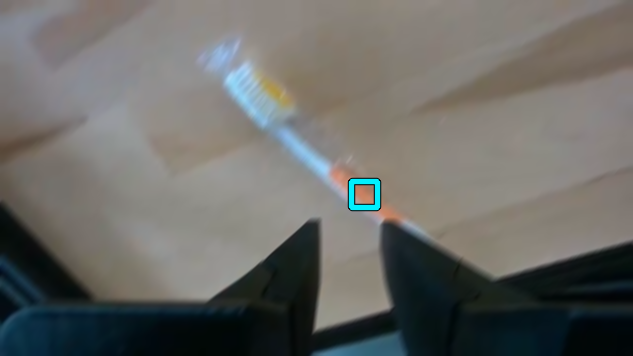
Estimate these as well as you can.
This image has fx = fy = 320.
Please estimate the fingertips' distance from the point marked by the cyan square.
~7.5 cm
